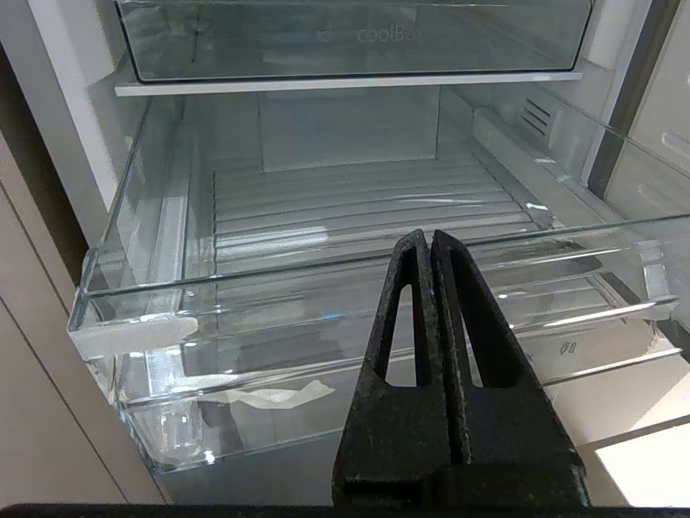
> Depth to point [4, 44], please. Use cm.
35.2
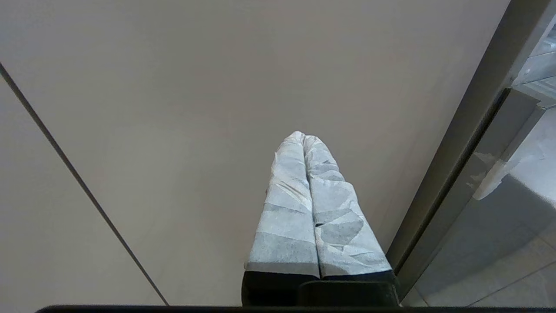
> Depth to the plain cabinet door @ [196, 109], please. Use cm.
27.8
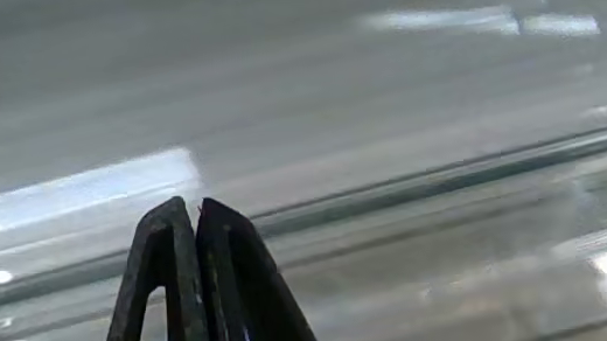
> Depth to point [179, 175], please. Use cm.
32.2
